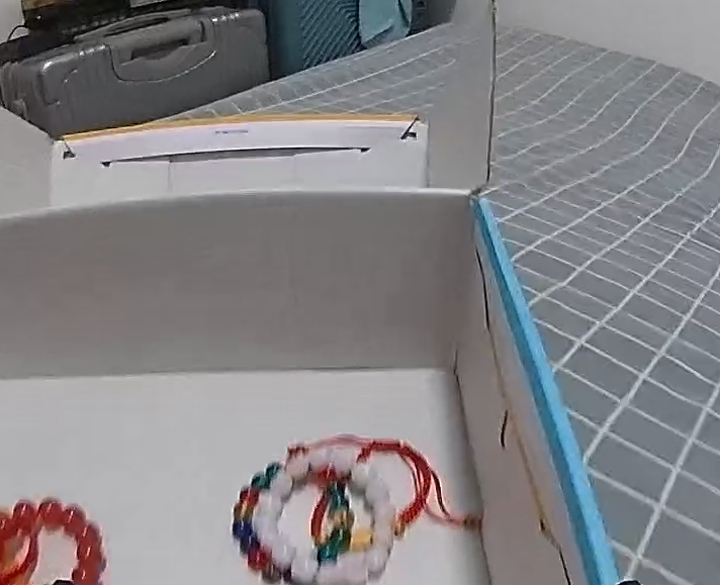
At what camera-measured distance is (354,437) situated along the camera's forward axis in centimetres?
33.0

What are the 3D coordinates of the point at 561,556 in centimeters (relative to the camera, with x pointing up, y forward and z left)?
(-8.0, 17.3, -6.3)

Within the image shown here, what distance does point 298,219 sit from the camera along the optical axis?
0.32m

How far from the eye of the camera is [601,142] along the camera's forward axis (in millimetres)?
836

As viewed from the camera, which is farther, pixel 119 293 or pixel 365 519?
pixel 119 293

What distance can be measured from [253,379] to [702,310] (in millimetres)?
377

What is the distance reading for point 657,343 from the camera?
0.43m

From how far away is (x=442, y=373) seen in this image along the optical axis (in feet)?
1.23

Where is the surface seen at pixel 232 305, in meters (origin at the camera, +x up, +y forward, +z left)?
(-0.006, 0.347, 0.072)

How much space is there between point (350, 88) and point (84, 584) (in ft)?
2.88

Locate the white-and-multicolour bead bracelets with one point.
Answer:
[327,518]

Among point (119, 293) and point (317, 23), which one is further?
point (317, 23)

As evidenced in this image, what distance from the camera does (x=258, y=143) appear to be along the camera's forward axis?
53.7 centimetres

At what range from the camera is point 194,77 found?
97.4 centimetres

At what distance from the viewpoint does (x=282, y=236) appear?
32.4 cm

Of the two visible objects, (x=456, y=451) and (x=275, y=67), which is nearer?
(x=456, y=451)

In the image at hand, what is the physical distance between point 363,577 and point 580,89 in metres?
0.97

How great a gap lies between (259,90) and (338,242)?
0.72 metres
